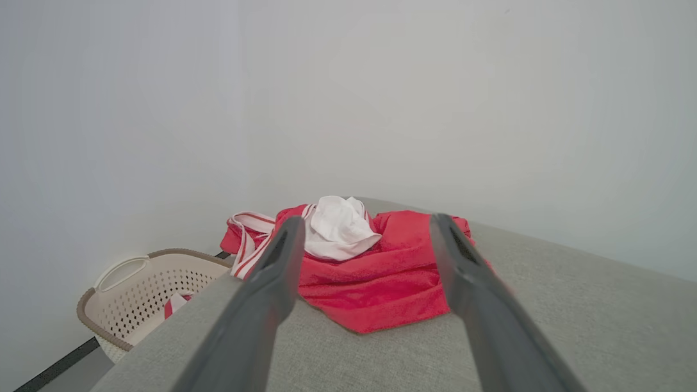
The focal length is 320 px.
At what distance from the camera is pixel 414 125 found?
25.51 inches

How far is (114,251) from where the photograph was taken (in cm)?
72.9

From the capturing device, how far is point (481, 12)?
52.2 cm

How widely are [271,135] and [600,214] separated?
0.75m

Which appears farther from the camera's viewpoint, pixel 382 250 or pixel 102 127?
pixel 102 127

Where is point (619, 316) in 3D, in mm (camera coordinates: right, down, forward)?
(293, 131, 321)

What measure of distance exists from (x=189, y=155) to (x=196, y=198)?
120 mm

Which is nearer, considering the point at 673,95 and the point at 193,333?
the point at 193,333

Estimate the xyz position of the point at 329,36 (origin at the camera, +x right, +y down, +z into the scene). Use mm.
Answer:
(-42, -345, 661)

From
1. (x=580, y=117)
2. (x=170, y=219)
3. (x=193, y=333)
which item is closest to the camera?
(x=193, y=333)

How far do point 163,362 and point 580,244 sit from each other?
695mm

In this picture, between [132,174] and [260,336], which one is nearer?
[260,336]

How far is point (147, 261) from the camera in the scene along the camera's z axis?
0.77 metres

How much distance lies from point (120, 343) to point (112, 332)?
14.6 centimetres

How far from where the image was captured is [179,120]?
76.4cm

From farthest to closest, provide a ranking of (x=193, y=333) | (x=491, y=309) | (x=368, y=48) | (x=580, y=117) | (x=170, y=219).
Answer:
(x=170, y=219) > (x=368, y=48) > (x=580, y=117) > (x=193, y=333) > (x=491, y=309)

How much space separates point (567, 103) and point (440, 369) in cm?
50.5

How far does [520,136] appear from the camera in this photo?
1.867ft

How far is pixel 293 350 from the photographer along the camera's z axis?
292 millimetres

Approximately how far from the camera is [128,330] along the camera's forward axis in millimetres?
707

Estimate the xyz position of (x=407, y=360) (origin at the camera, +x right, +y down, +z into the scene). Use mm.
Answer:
(51, 143, 278)

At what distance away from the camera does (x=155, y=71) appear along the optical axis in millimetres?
688

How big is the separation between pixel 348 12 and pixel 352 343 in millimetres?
612
